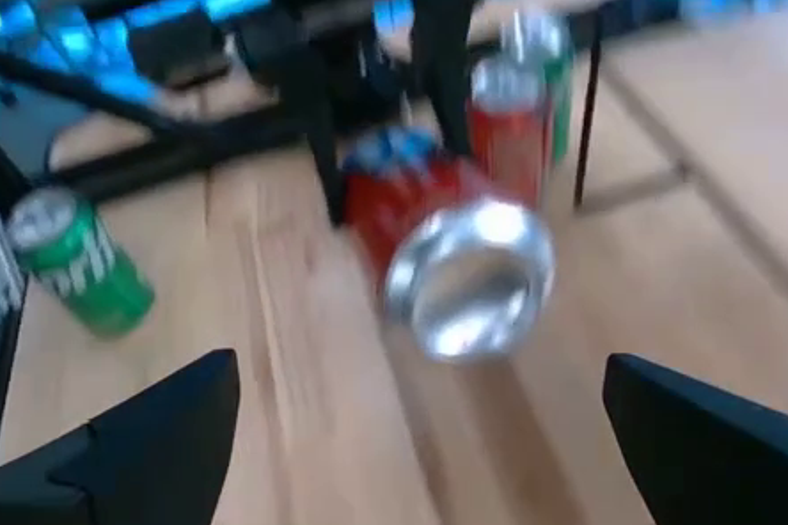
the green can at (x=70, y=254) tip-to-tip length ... 13.0 centimeters
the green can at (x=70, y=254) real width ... 5.9 centimeters
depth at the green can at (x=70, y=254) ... 41.8 centimeters
